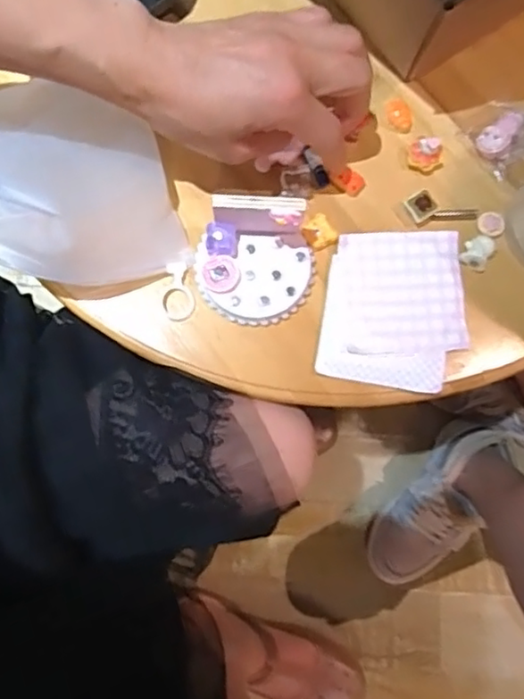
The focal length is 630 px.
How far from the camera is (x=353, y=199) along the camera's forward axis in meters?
0.431

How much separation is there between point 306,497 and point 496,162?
1.957 feet

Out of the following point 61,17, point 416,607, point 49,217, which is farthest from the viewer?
point 416,607

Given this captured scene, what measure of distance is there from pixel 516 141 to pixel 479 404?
1.541ft

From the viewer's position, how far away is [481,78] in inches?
17.83

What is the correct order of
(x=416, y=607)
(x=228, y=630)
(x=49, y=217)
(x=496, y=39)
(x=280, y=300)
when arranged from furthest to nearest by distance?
(x=416, y=607)
(x=228, y=630)
(x=496, y=39)
(x=280, y=300)
(x=49, y=217)

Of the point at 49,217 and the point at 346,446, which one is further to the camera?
the point at 346,446

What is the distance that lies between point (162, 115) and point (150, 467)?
21.2 centimetres

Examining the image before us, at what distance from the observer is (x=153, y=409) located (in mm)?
404

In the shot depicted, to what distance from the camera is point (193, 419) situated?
407mm

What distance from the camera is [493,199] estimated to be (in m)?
0.433

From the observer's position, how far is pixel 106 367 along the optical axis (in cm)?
40.5

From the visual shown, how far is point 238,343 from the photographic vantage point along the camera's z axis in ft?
1.360

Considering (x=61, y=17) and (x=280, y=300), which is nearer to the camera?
(x=61, y=17)

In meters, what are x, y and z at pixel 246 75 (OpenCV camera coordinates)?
(-0.009, -0.145, 0.323)

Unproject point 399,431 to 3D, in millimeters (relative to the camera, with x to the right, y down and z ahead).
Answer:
(189, 112, 920)

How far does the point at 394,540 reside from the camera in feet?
2.805

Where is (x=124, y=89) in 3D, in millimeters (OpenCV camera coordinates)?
(-73, -138, 320)

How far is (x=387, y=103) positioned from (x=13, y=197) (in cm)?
25.8

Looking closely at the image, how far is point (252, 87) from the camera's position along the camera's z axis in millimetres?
324

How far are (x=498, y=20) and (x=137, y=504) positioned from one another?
1.339ft

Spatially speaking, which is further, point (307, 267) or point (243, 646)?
point (243, 646)

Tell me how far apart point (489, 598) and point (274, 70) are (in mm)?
789
